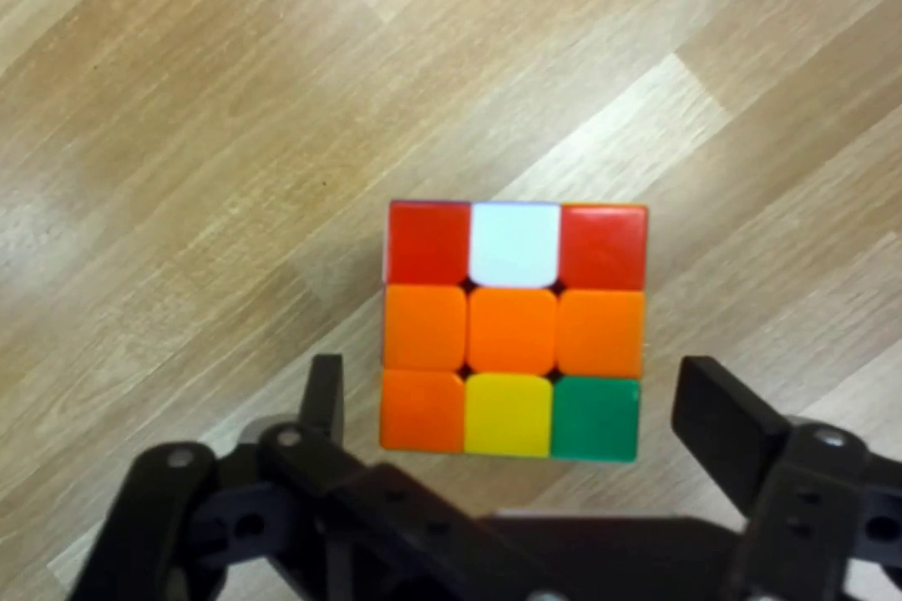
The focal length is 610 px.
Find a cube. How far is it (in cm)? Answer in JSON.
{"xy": [513, 330], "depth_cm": 13.8}
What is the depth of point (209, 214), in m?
0.20
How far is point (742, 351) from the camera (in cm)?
18.7
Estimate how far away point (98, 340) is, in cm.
20.2
